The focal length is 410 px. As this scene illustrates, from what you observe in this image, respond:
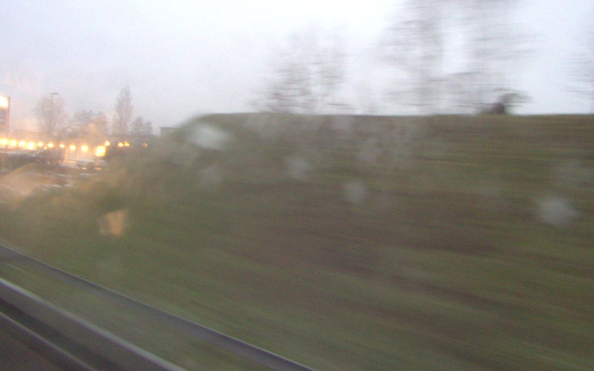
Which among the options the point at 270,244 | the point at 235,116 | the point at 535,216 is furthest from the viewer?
the point at 235,116

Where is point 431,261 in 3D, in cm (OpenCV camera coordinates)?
(176, 95, 525)

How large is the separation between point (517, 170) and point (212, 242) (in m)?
5.10

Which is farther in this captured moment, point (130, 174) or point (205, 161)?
point (130, 174)

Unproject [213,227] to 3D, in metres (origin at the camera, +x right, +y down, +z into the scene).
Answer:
(-1.48, 0.73, 7.24)

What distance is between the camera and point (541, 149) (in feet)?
21.8

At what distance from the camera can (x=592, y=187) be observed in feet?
18.3

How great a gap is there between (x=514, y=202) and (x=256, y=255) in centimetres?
387

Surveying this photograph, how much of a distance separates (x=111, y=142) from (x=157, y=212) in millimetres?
33454

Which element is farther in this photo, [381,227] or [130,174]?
[130,174]

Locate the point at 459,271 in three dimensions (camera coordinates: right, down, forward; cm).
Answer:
(200, 101, 493)

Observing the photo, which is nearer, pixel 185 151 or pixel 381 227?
pixel 381 227

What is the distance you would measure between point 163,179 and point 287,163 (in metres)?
3.14

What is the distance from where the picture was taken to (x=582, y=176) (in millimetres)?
5786

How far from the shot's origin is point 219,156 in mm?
9655

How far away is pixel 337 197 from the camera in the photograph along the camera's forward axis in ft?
22.5

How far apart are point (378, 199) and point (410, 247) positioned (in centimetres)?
118

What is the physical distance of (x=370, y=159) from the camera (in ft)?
24.9

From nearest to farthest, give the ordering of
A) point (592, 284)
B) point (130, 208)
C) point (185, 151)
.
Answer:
point (592, 284) < point (130, 208) < point (185, 151)

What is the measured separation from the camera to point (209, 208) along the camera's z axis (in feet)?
25.3

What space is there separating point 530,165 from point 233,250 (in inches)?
194

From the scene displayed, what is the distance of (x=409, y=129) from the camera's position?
8.26m

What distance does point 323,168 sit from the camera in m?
7.76
